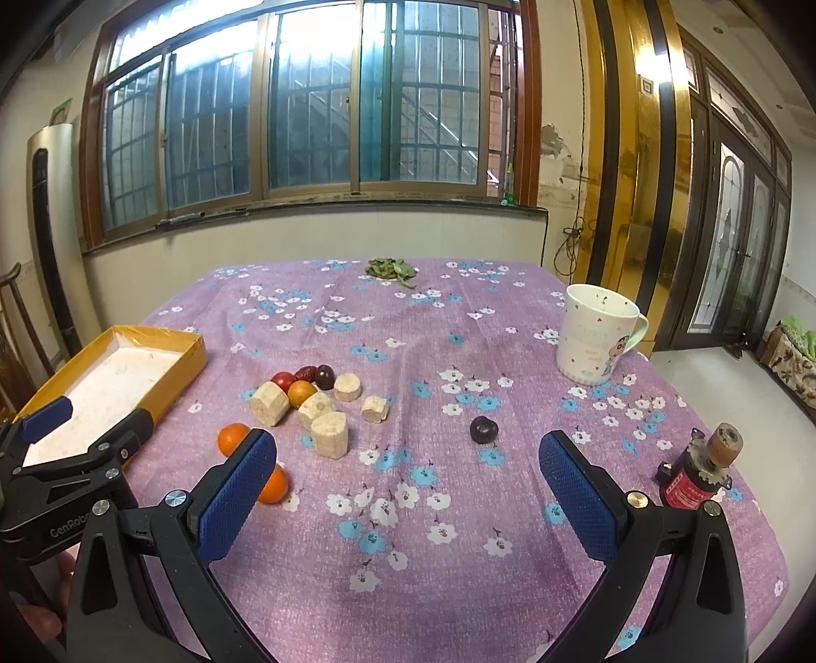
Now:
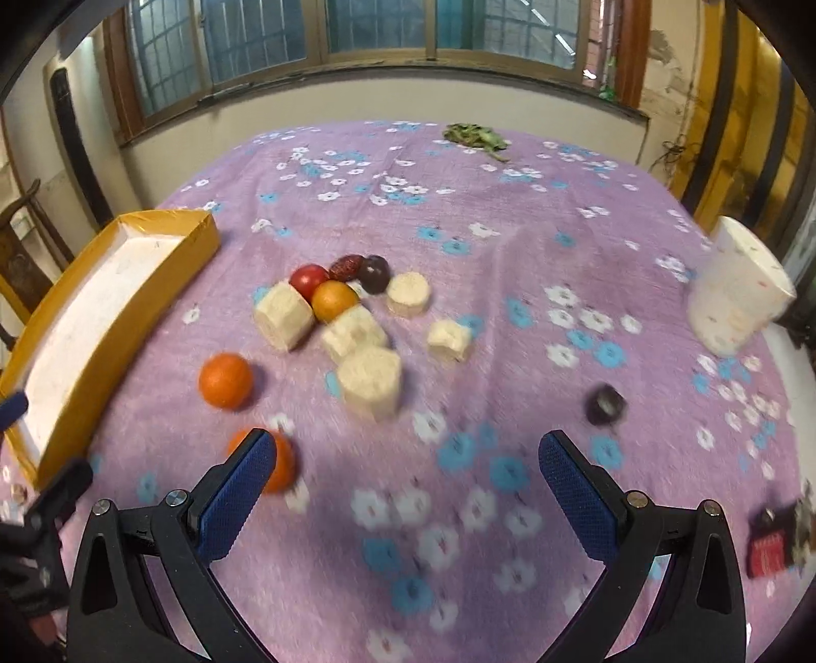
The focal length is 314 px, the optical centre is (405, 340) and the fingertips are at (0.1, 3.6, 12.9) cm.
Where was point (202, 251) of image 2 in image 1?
[197, 363]
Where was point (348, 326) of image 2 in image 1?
[314, 401]
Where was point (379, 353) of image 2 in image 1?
[334, 414]
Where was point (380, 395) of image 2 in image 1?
[337, 434]
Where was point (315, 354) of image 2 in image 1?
[292, 426]
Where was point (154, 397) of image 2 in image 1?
[173, 459]
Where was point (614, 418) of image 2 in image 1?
[493, 437]
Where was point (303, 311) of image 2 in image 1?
[283, 398]
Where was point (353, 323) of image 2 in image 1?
[316, 400]
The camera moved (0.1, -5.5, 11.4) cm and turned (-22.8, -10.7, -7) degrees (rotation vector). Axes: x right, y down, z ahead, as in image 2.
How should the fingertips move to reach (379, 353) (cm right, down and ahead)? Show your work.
In image 1: (334, 414)
Lens distortion: small
With the camera's turn undone = (334, 414) rotated by (22.8, 10.7, 7) degrees = (394, 282)
Shift in y = 282 - 353 = -71 px
Pixels from centre = 282 - 340 = -58 px
Depth = (focal length · move down - pixels from centre · move ahead) / shift = (314 · (-5.5) - (-58) · 11.4) / (-71) = (-1727 - (-661.2)) / (-71) = -1065.8 / (-71) = 15.0 cm
Right of the camera = (x - centre x) · depth / focal length = (379 - 405) · 15.0 / 314 = -1.2 cm
Down from the camera = (y - centre y) · depth / focal length = (353 - 340) · 15.0 / 314 = 0.6 cm
Offset = (right, down, depth) - fingertips = (-1.2, 0.6, 15.0) - (0.1, 3.6, 12.9) = (-1.3, -3.0, 2.1) cm
Between the fingers? no
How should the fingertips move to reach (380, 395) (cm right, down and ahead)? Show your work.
In image 1: (337, 434)
Lens distortion: small
With the camera's turn undone = (337, 434) rotated by (22.8, 10.7, 7) degrees = (396, 301)
Shift in y = 301 - 395 = -94 px
Pixels from centre = 301 - 340 = -39 px
Depth = (focal length · move down - pixels from centre · move ahead) / shift = (314 · (-5.5) - (-39) · 11.4) / (-94) = (-1727 - (-444.6)) / (-94) = -1282.4 / (-94) = 13.6 cm
Right of the camera = (x - centre x) · depth / focal length = (380 - 405) · 13.6 / 314 = -1.1 cm
Down from the camera = (y - centre y) · depth / focal length = (395 - 340) · 13.6 / 314 = 2.4 cm
Offset = (right, down, depth) - fingertips = (-1.1, 2.4, 13.6) - (0.1, 3.6, 12.9) = (-1.2, -1.2, 0.7) cm
Between the fingers? maybe
